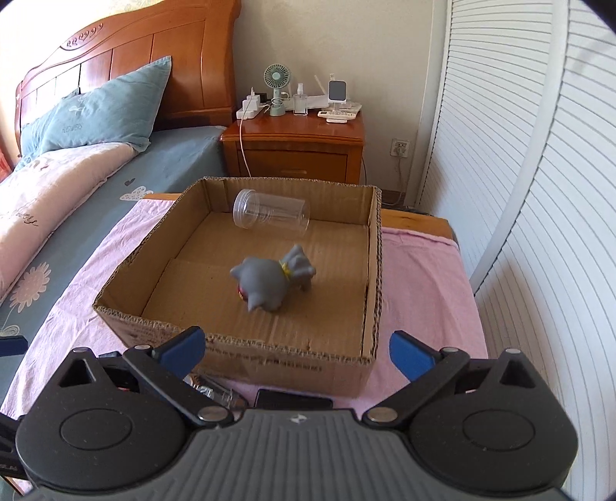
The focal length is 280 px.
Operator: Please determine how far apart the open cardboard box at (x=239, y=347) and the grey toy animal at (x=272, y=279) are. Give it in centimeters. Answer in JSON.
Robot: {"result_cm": 8.7}
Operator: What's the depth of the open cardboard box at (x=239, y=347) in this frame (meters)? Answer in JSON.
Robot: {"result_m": 0.194}
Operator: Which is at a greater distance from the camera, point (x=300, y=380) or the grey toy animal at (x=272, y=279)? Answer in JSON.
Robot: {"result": "grey toy animal at (x=272, y=279)"}
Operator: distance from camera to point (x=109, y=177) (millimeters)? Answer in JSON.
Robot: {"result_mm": 756}
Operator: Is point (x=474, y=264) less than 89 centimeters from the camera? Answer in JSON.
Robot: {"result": true}
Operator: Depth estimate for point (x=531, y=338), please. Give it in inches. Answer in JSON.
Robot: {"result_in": 14.2}
